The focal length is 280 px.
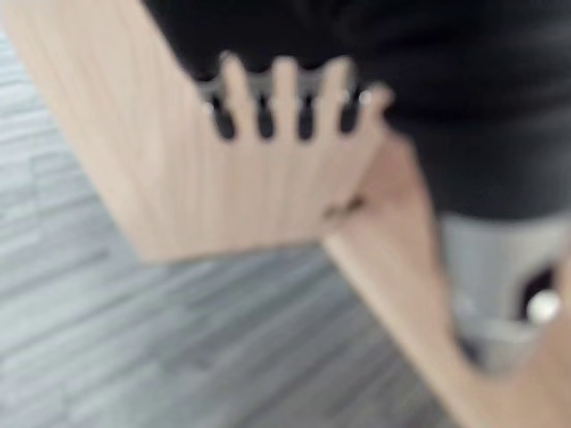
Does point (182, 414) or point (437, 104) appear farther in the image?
point (182, 414)

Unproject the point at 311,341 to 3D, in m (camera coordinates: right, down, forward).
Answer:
(0.036, 0.190, 0.472)

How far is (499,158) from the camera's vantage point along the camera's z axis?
2.83 inches

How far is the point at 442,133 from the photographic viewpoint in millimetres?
69

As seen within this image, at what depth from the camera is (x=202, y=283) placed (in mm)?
512

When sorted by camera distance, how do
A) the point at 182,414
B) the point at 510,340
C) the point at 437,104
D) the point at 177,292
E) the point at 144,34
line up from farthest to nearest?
1. the point at 177,292
2. the point at 182,414
3. the point at 144,34
4. the point at 510,340
5. the point at 437,104

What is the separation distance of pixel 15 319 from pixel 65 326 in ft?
0.291

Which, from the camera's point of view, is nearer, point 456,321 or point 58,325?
point 456,321

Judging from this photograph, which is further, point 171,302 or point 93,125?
point 171,302

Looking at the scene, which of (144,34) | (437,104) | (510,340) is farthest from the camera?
(144,34)

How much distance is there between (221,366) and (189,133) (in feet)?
1.132

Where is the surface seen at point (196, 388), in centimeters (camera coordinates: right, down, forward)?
(-14.0, 23.6, 41.6)

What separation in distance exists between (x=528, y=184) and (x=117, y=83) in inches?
12.51

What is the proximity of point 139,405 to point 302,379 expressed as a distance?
237mm

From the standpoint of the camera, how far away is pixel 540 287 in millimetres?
84

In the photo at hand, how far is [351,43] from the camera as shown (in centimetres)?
6.3

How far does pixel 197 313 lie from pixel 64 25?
40.3 centimetres

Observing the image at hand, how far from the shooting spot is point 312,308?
50.7 centimetres

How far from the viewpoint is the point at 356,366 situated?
0.460m

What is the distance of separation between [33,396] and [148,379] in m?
0.159

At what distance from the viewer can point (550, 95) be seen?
0.060 m

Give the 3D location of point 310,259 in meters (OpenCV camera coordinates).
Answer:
(0.041, 0.061, 0.566)

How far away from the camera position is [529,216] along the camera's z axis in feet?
0.234
